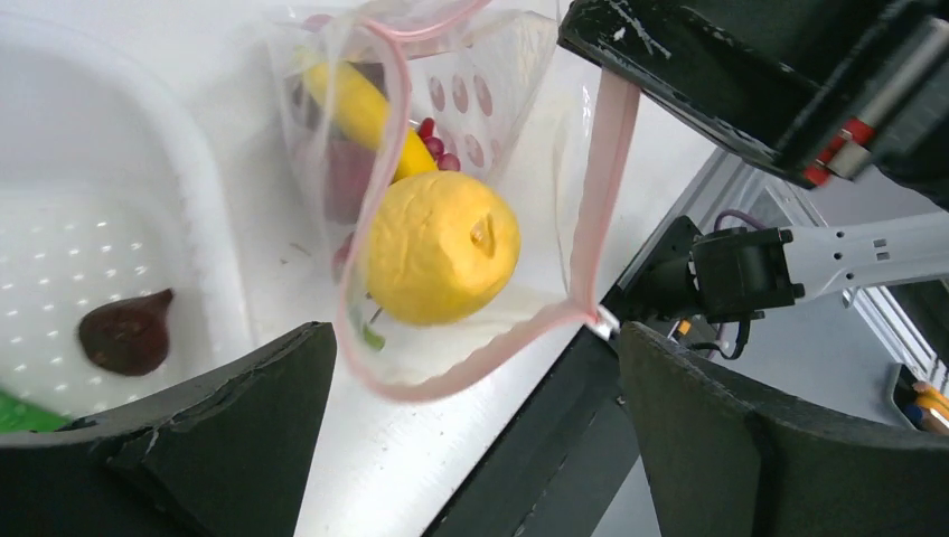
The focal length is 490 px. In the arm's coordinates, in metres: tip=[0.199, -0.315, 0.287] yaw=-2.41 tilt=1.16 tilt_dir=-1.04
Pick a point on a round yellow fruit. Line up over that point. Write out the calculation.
Round yellow fruit: pixel (443, 248)
Going straight down, the gripper lands at: (334, 370)
Gap right in the image ≈ 0.012 m
Gap up in the image ≈ 0.045 m
Image right, in the arm's axes = (cos(yaw), sin(yaw)) = (cos(-2.41), sin(-2.41)) = (-0.744, -0.668)
Image up, in the arm's axes = (-sin(yaw), cos(yaw)) = (0.668, -0.744)
Move = gap right × image right + gap up × image up = 0.012 × (-0.744, -0.668) + 0.045 × (0.668, -0.744) = (0.021, -0.041) m
Target = tip + move = (0.199, -0.315) + (0.021, -0.041) = (0.220, -0.356) m
Length of the move = √(0.021² + (-0.041)²) = 0.046 m
Already lined up (within 0.02 m)? 0.046 ≥ 0.02, so no
